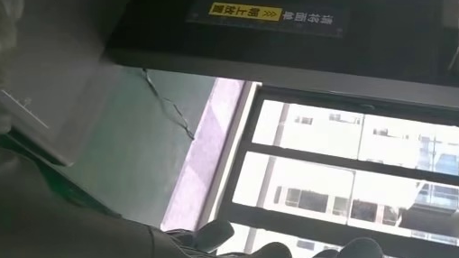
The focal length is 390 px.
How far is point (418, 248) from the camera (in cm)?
285.9
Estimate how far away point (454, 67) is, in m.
0.409
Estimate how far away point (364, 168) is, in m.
3.236
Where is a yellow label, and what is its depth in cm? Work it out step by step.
Location: (231, 10)
Edge pixels: (210, 8), (280, 15)
Size in pixels = √((280 - 210)² + (15 - 8)²) = 70 px
Actual size ≈ 9.2 cm
Depth = focal length × actual size / size in pixels = 390 × 9.2 / 70 = 51.3 cm
